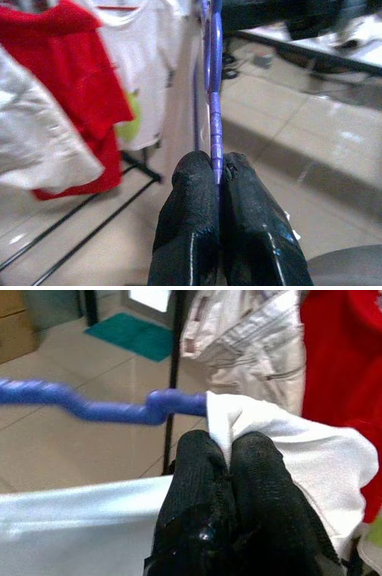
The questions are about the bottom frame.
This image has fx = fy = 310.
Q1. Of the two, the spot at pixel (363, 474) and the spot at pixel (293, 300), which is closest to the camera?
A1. The spot at pixel (363, 474).

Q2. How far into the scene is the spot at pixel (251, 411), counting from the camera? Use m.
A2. Roughly 0.097 m.

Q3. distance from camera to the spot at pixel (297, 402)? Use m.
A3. Roughly 0.484 m.

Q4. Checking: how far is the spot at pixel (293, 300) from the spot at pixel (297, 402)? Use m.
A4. Roughly 0.154 m.

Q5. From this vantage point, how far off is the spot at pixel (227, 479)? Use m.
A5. Roughly 0.074 m.

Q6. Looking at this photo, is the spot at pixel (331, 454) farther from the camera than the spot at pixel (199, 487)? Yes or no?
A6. Yes.

